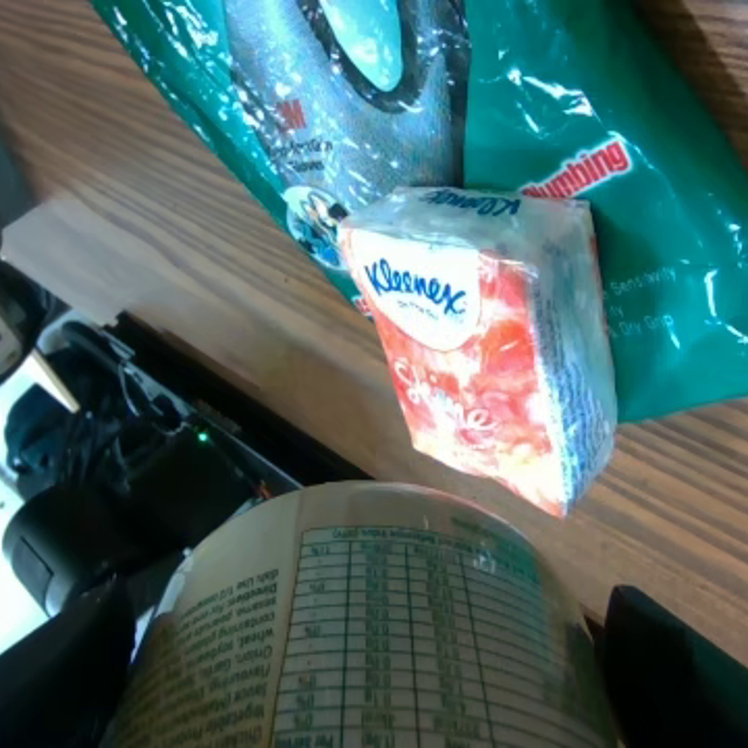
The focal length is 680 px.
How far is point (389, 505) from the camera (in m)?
0.09
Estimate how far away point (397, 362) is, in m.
0.17
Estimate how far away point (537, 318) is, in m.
0.13
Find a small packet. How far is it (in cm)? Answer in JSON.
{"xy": [470, 260], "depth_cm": 13.1}
